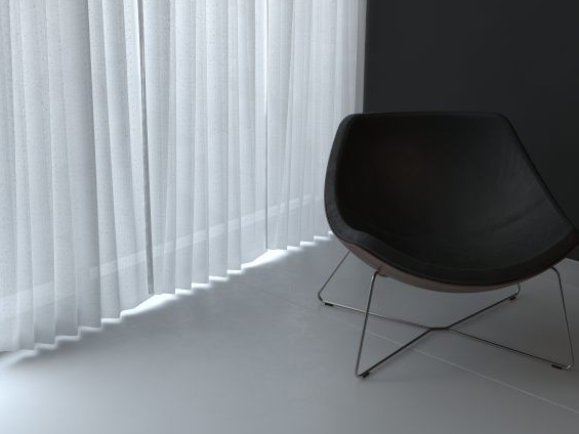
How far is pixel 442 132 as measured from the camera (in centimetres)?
326

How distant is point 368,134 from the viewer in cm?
319

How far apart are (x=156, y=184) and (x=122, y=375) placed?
70 centimetres

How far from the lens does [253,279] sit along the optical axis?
3.53 meters

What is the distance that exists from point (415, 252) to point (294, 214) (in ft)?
2.86

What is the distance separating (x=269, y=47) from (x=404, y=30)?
62cm

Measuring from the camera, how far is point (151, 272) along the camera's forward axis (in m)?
3.26

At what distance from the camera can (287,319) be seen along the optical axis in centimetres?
319

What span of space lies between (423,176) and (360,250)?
67 centimetres

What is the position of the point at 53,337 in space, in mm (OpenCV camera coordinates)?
(-769, 391, 2961)

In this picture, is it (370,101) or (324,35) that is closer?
(324,35)

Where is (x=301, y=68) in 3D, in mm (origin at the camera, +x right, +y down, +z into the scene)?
(49, -597, 3596)

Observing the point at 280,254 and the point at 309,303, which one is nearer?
the point at 309,303

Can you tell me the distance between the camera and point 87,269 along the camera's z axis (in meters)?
3.03

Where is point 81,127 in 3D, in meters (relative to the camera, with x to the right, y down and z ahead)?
(-0.67, -0.29, 2.87)

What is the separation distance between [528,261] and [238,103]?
49.4 inches

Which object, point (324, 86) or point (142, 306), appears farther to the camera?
point (324, 86)

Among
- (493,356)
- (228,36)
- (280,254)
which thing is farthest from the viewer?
(280,254)

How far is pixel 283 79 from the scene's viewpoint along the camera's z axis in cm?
351

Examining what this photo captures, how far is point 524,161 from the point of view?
10.3 feet

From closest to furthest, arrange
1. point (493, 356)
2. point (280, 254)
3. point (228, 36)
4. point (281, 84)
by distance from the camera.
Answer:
point (493, 356) < point (228, 36) < point (281, 84) < point (280, 254)

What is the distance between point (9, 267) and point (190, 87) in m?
0.88

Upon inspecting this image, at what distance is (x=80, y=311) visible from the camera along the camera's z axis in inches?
122
